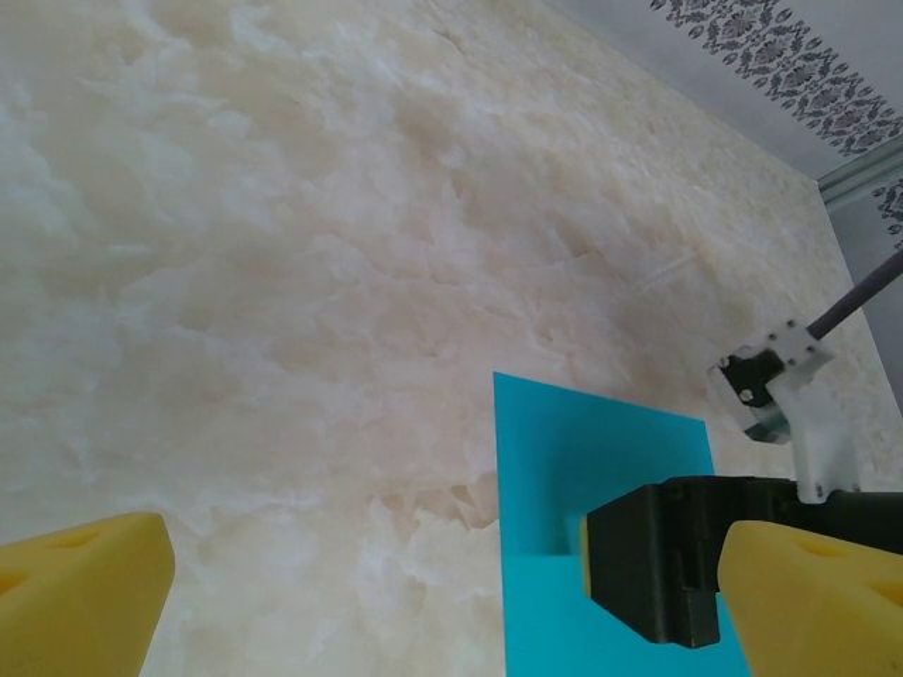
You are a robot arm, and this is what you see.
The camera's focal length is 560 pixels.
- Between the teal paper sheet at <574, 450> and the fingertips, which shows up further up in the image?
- The teal paper sheet at <574, 450> is further up in the image.
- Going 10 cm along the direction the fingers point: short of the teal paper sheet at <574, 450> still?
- Yes
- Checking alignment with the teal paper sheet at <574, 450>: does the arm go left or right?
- Should be right.
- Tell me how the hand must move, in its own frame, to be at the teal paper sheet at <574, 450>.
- It's 7.2 cm to the right, 11.9 cm down and 18.5 cm forward.
